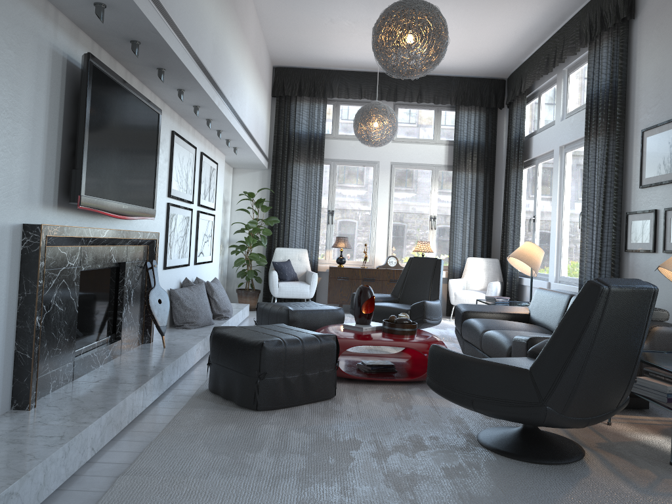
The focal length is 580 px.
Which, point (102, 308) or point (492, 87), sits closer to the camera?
point (102, 308)

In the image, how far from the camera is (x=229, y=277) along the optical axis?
26.3ft

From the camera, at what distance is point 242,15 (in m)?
5.27

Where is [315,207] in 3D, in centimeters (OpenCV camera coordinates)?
(-28, -29, 794)

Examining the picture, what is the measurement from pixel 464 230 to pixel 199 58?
509 cm

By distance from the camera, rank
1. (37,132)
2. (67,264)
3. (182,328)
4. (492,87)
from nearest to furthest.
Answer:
(37,132) < (67,264) < (182,328) < (492,87)

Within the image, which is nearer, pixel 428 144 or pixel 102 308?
pixel 102 308

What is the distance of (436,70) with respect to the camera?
7824 millimetres

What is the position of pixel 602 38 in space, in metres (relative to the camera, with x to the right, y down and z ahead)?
(2.37, -1.70, 5.18)

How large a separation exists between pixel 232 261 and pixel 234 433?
5442mm

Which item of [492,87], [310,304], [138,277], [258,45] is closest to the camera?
[138,277]

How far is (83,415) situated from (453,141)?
6628mm

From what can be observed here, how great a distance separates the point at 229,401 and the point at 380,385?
40.6 inches

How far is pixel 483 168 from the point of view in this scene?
8.00 meters

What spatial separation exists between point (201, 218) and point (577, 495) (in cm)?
429

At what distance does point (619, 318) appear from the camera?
7.49 feet

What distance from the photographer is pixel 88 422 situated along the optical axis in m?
2.27

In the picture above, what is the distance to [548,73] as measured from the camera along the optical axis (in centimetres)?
676

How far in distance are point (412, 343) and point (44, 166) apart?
2.39 metres

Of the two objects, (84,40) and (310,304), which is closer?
(84,40)

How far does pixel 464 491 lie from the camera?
216 centimetres

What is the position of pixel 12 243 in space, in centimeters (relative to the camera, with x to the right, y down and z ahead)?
(-130, 6, 233)

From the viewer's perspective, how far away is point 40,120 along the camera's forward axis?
2506mm
